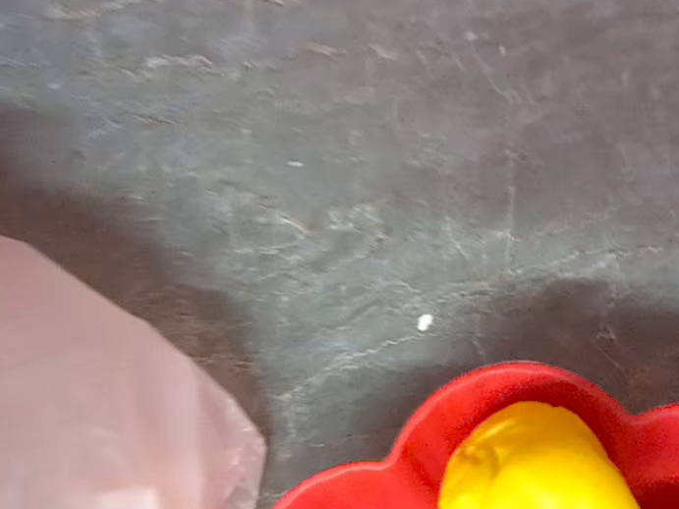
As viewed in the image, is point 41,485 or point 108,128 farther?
point 108,128

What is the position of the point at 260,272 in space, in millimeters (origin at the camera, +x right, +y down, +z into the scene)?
(-34, 8, 329)

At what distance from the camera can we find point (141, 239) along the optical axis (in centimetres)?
35.3

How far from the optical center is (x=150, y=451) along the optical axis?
0.255 meters

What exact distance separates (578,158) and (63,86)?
27.6cm

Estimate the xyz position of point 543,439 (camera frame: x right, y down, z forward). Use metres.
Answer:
(0.065, 0.054, 0.199)

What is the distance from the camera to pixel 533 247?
29.1cm

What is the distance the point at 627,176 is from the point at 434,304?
4.09 inches

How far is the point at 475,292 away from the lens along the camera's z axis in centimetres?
29.4

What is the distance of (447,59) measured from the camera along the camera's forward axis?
32.9 cm

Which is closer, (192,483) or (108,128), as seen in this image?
(192,483)

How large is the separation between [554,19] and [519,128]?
5.7cm

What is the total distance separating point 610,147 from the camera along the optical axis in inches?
11.47

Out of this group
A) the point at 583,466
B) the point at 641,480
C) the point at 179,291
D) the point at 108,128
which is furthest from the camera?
the point at 108,128

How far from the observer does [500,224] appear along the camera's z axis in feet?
0.977

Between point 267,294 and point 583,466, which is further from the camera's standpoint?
point 267,294

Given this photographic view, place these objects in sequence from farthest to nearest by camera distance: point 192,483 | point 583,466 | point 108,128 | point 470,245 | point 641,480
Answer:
point 108,128
point 470,245
point 192,483
point 641,480
point 583,466

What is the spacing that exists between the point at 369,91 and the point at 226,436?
16.7 cm

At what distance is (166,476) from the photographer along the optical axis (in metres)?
0.252

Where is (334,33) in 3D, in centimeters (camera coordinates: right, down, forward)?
(0.1, -10.6, 35.2)

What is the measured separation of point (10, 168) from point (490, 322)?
265 mm

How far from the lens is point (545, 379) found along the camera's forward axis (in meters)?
0.227
